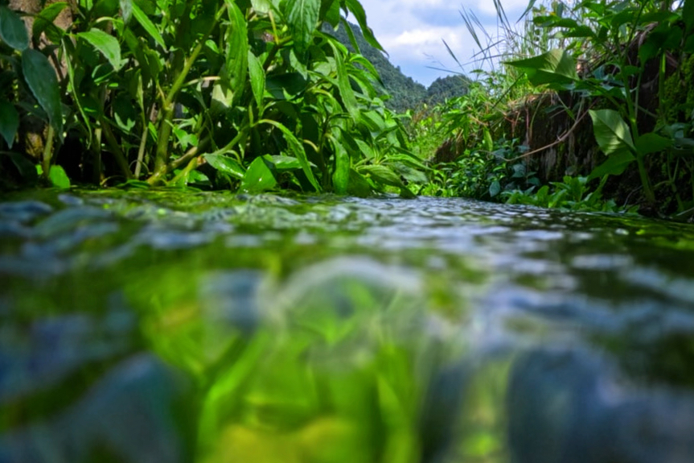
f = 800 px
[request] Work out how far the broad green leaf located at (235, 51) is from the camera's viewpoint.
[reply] 89.7 cm
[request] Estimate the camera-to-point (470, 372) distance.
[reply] 43.2 cm
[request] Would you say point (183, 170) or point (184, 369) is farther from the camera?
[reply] point (183, 170)
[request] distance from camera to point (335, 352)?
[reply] 43.3 cm
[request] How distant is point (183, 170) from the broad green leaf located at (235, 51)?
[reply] 21.2 cm
